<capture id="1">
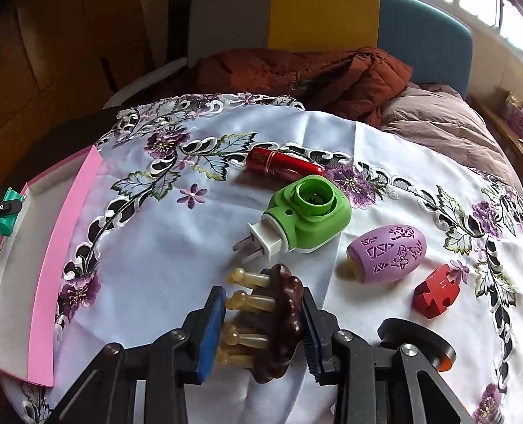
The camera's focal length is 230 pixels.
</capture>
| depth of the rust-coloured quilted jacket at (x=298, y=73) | 47.4cm |
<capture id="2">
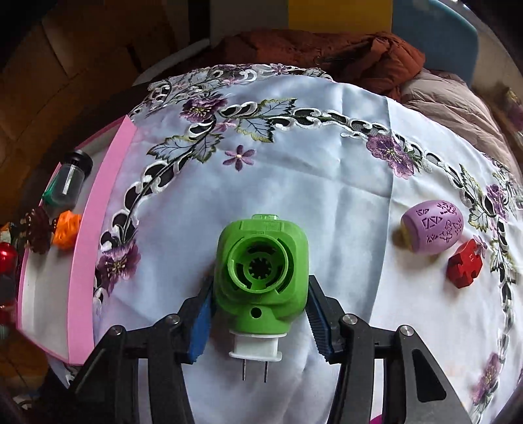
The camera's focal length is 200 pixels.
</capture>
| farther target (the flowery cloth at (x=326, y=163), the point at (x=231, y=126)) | The point at (x=231, y=126) |
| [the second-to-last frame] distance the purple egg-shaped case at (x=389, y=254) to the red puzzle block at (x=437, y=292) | 5.7cm |
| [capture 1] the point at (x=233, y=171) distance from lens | 22.3cm |
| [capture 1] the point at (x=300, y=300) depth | 9.9cm |
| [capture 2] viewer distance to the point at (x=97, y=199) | 15.0cm |
